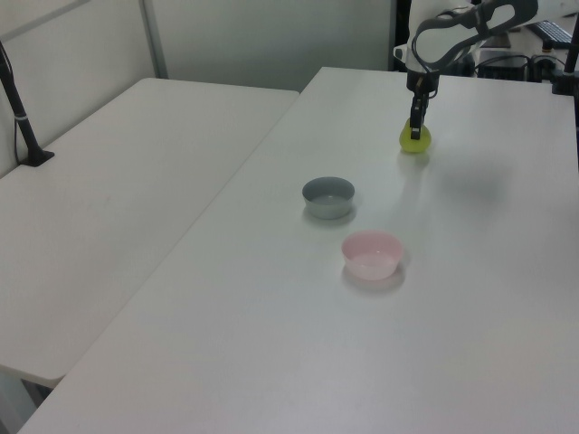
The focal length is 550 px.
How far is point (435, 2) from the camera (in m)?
1.162
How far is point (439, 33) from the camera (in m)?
1.083
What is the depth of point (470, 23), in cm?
103.8
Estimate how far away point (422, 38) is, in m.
1.107
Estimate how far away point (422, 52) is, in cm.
112.2
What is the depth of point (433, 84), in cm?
128.6
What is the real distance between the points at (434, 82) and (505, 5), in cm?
30.7
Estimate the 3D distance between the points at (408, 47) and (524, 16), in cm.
31.4
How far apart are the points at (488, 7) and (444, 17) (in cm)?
11.3
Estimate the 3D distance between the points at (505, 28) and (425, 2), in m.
0.221
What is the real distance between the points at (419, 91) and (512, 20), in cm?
32.2
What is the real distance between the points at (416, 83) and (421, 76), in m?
0.025
